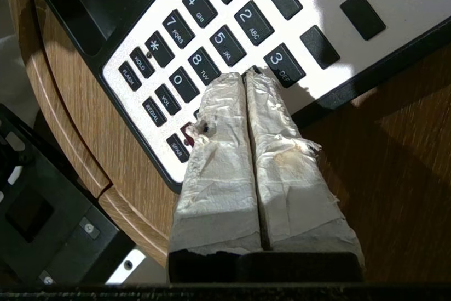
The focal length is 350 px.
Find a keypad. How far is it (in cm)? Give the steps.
Pixel: (175, 26)
Endpoints: (168, 16), (188, 43)
Size in pixels = sqrt((188 - 168)^2 + (43 - 16)^2) = 34 px
True size ≈ 1.5 cm
Depth = focal length * true size / size in pixels = 350 * 1.5 / 34 = 15.4 cm
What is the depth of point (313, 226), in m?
0.072
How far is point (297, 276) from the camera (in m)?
0.063
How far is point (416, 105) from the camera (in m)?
0.151
